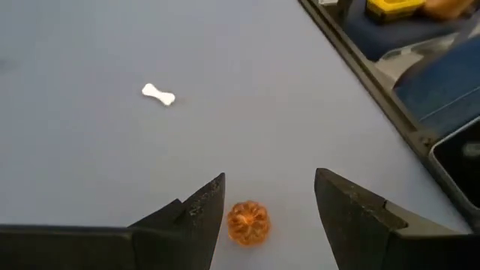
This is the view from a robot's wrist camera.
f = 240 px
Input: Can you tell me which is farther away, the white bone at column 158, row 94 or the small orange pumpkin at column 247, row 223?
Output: The more distant is the white bone.
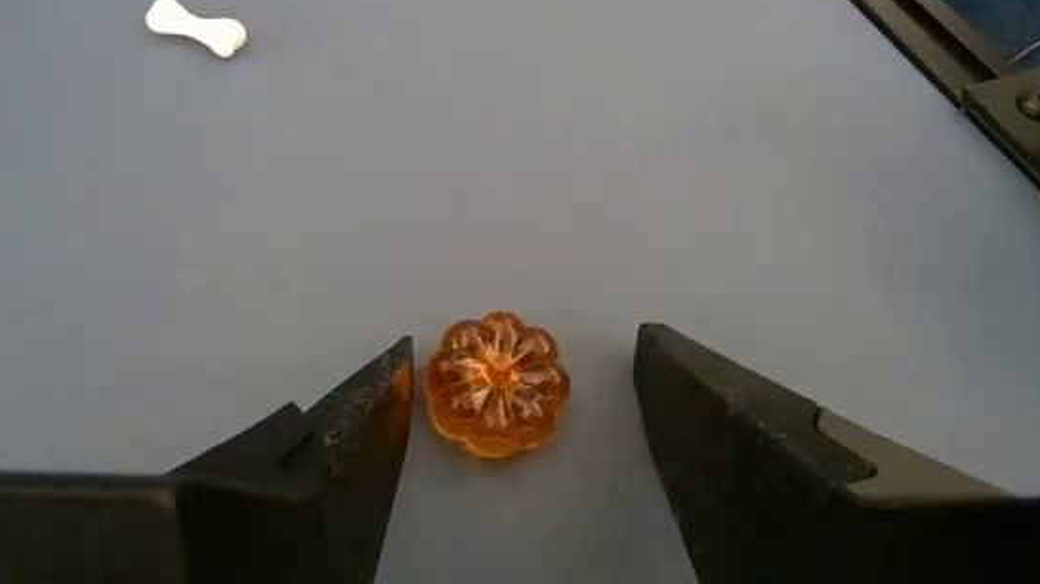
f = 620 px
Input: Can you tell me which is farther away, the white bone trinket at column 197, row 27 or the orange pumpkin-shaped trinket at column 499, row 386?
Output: The more distant is the white bone trinket.
